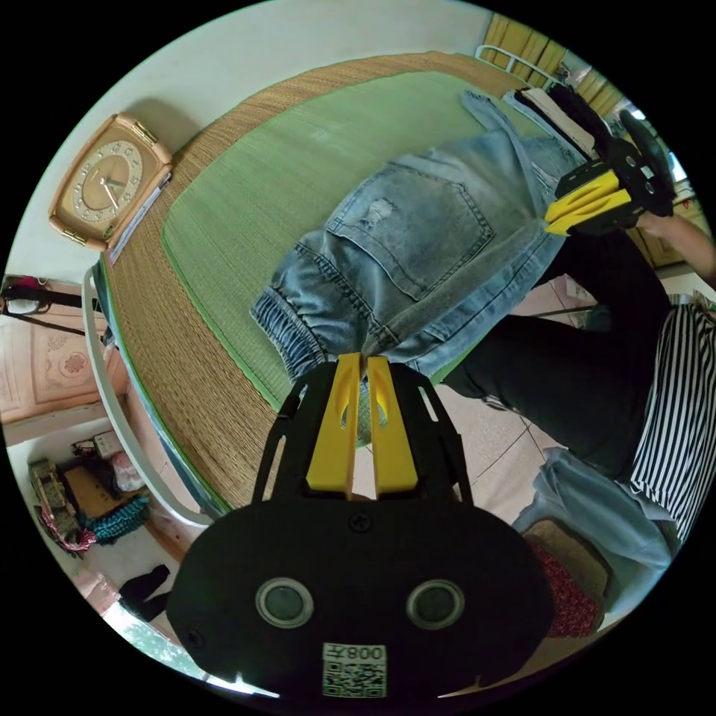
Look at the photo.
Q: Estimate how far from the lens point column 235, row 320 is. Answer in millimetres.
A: 377 mm
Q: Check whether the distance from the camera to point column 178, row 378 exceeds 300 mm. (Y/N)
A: Y
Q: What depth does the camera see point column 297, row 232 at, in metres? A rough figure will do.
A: 0.36 m
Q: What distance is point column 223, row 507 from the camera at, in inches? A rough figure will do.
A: 16 in
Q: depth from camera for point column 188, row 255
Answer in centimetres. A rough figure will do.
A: 37 cm
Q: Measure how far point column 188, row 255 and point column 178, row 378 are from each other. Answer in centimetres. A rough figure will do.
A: 31 cm
